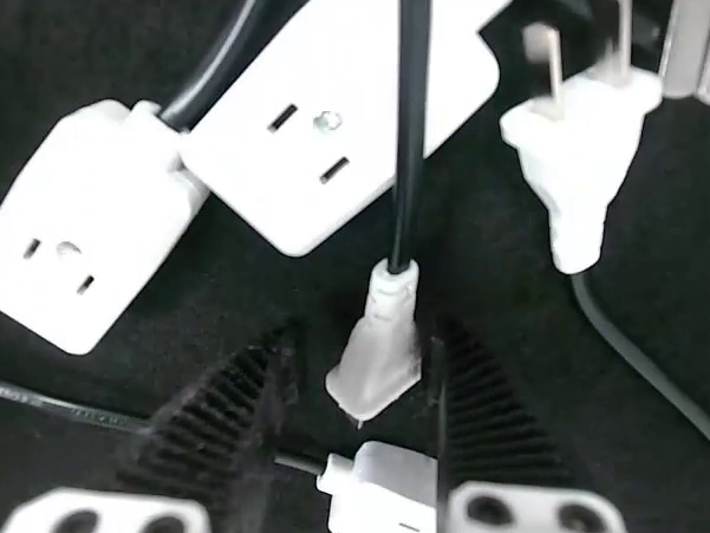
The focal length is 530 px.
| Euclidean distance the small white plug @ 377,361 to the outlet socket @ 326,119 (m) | 0.06 |
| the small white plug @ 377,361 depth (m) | 0.12 |
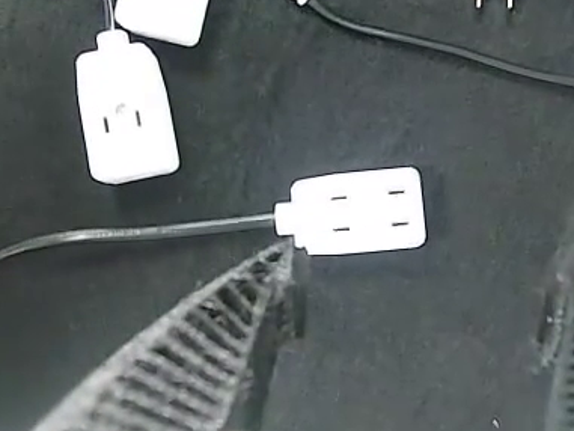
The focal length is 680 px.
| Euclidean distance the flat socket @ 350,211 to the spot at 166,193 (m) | 0.07 |
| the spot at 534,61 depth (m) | 0.26 |
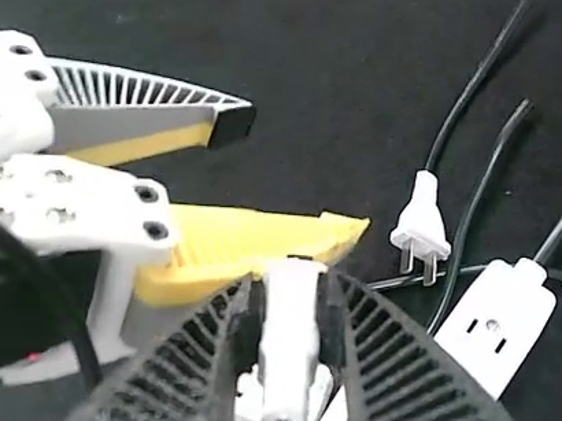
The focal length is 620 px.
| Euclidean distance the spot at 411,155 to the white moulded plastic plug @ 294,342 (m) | 0.17 |
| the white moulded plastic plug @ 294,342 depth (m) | 0.12 |
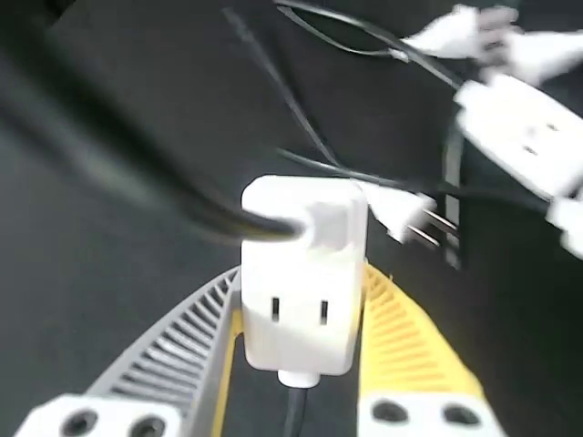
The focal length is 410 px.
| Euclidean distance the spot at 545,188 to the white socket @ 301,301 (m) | 0.13 |
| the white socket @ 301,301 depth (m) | 0.11 |
